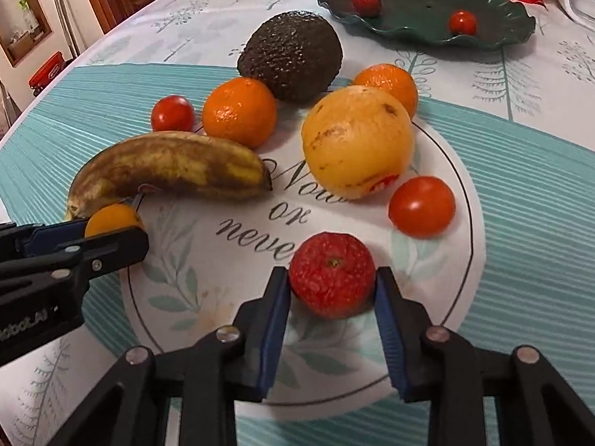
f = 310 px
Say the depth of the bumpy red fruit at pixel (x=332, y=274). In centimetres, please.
10.6 centimetres
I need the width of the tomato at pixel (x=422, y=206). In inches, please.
1.1 inches
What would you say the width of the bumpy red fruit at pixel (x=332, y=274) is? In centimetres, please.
3.2 centimetres
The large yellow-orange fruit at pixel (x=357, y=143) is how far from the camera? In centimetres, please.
12.1 centimetres
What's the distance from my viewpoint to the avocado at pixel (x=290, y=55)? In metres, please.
0.167 metres
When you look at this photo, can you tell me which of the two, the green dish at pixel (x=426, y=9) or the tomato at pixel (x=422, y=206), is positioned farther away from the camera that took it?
the green dish
